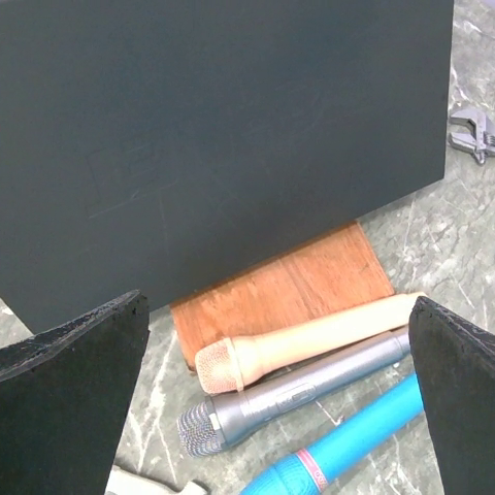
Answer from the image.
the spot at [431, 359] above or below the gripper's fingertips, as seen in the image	below
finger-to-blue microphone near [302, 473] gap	271 millimeters
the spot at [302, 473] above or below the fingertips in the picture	below
